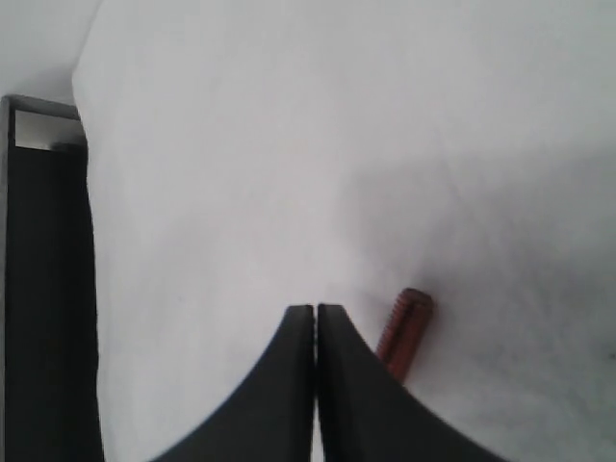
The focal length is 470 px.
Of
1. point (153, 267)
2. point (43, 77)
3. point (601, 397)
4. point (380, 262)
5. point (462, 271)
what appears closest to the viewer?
point (601, 397)

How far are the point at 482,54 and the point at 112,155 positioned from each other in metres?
0.303

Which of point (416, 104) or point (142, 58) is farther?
point (142, 58)

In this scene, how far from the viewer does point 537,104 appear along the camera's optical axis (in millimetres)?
117

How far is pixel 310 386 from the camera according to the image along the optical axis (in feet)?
0.315

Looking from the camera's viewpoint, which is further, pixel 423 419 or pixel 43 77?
pixel 43 77

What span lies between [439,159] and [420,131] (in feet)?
0.038

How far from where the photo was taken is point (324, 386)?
9.7 cm

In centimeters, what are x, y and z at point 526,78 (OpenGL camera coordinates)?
(5.5, 3.3, -12.0)

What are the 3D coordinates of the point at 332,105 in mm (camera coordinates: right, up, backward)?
(9, 39, -175)

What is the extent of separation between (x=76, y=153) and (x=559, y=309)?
47.6 cm

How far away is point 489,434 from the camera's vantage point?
0.118 m

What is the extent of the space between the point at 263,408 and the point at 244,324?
0.134 metres

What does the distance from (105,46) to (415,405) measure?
406 millimetres

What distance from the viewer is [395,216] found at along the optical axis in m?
0.147

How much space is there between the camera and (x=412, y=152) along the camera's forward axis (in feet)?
0.474

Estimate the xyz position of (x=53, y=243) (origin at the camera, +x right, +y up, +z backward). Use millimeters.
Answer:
(-219, -29, -412)

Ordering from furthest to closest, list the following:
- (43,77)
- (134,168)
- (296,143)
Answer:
1. (43,77)
2. (134,168)
3. (296,143)

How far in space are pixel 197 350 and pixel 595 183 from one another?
18.9 centimetres

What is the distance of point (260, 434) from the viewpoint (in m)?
0.066

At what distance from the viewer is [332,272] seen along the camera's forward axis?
166 millimetres

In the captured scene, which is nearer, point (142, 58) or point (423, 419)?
point (423, 419)

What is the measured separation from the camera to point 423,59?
145 mm
